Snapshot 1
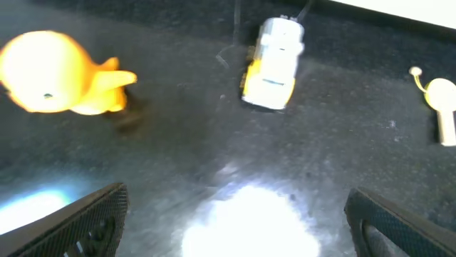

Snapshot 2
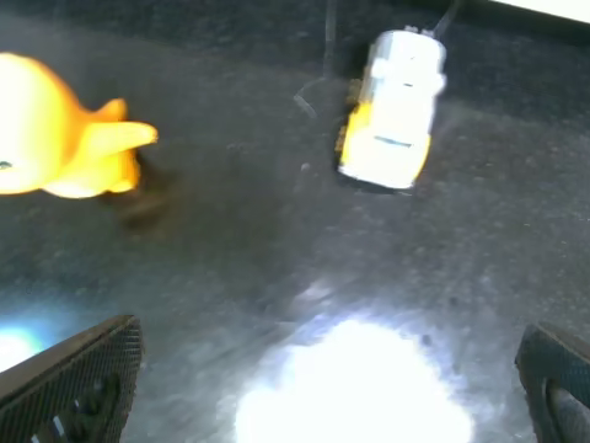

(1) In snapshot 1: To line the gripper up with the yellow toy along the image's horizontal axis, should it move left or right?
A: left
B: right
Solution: A
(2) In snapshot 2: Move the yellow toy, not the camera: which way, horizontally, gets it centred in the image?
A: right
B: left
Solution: A
